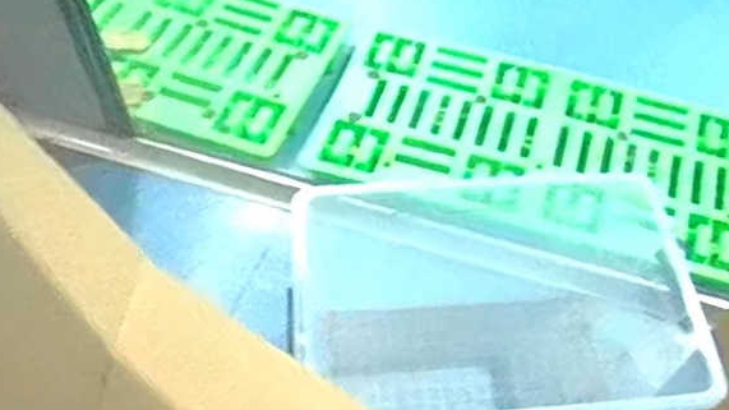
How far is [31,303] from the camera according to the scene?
621 mm

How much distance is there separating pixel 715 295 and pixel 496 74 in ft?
2.56

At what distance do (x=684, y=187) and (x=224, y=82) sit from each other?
1153 millimetres

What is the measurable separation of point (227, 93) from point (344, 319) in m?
0.67

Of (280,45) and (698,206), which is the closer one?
(698,206)

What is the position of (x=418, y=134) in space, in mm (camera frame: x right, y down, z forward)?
(136, -172, 1852)

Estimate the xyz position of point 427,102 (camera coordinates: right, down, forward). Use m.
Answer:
(0.162, -0.256, 1.904)

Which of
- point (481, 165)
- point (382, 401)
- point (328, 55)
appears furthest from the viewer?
point (328, 55)

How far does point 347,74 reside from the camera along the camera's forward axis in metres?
1.98

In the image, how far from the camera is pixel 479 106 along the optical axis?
190.0cm

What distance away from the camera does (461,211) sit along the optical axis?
1.70 m

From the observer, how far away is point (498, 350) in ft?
5.25

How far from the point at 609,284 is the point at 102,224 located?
115.4 cm

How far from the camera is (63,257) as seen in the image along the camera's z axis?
69.5 cm

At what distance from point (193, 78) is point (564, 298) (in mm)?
1065

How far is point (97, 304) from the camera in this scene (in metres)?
0.69

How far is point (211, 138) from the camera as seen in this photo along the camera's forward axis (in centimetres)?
184.3

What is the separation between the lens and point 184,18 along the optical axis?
2099mm

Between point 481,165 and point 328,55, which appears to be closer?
point 481,165

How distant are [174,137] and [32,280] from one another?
49.45 inches

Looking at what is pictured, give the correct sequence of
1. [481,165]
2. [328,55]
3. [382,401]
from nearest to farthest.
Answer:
[382,401], [481,165], [328,55]

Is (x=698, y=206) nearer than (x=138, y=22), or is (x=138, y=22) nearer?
(x=698, y=206)

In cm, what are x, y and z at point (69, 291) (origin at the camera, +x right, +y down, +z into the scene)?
(-24.7, 7.5, 65.3)
